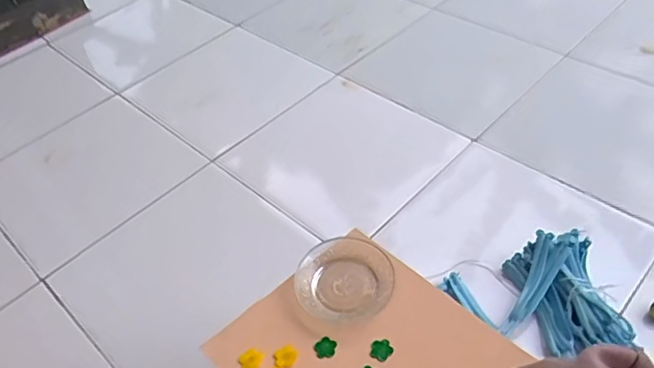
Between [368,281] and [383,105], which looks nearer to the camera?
[368,281]

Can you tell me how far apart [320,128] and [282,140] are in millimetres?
166

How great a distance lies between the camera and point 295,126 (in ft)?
4.862

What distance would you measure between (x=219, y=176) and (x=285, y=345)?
60.0 centimetres

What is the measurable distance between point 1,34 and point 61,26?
0.158 m

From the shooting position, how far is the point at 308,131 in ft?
4.862

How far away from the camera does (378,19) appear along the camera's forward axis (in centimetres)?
160.4

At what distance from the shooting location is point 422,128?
1.216 metres

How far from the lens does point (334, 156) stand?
1.528m

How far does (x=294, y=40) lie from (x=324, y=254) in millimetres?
931

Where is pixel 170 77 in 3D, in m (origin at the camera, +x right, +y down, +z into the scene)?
(-0.400, -0.272, 1.384)

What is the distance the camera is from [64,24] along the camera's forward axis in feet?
5.078

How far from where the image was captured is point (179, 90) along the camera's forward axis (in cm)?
139.8

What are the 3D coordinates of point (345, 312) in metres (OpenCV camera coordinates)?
(0.021, 0.142, 0.600)

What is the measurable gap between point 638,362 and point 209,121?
1189 mm

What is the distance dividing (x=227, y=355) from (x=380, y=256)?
20.4cm

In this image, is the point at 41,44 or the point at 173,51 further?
the point at 173,51

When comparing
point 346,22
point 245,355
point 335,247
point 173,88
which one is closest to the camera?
point 245,355

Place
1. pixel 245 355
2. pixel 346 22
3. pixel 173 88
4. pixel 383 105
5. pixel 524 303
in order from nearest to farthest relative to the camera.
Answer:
pixel 245 355, pixel 524 303, pixel 383 105, pixel 173 88, pixel 346 22

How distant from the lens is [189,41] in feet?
5.546

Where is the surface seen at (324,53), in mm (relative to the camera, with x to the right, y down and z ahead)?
(-7, -347, 1438)

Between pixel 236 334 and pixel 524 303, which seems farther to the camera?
pixel 524 303

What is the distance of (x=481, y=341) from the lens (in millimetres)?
569
